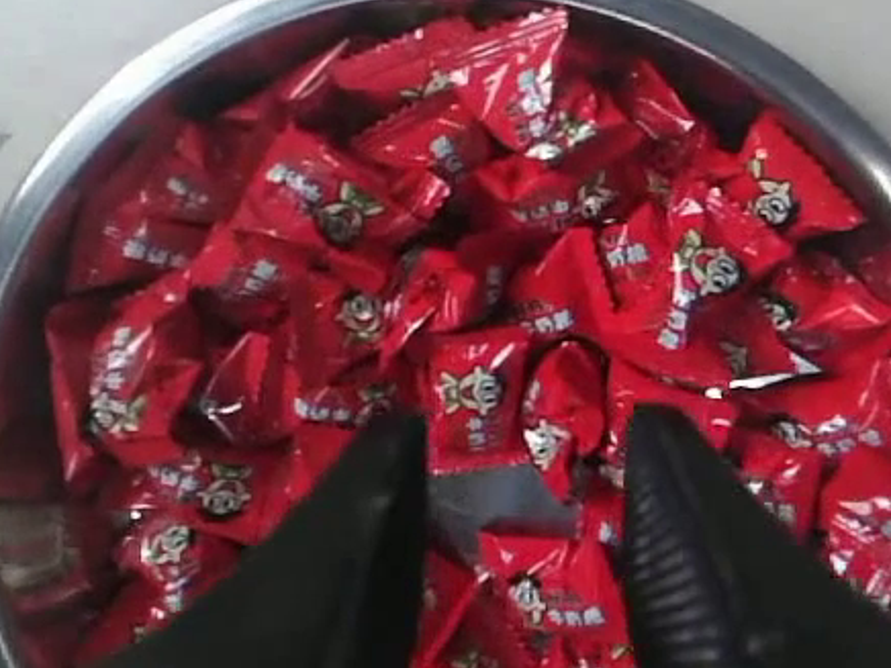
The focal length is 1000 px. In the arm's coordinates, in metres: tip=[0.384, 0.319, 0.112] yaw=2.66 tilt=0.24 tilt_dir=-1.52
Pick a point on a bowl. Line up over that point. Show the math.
Bowl: at (246, 41)
Going straight down, the gripper lands at: (584, 276)
Error right in the picture ≈ -0.071 m
Error up in the picture ≈ 0.052 m
Picture right, in the arm's axes = (cos(yaw), sin(yaw)) = (cos(2.66), sin(2.66)) = (-0.886, 0.463)
Picture up, in the arm's axes = (-sin(yaw), cos(yaw)) = (-0.463, -0.886)
Move = error right · picture right + error up · picture up = -0.071 · (-0.886, 0.463) + 0.052 · (-0.463, -0.886) = (0.039, -0.079) m
New position = tip + move = (0.384, 0.319) + (0.039, -0.079) = (0.423, 0.240) m
Distance to move = √(0.039² + (-0.079)²) = 0.088 m
Lined up already (within 0.02 m)? 0.088 ≥ 0.02, so no
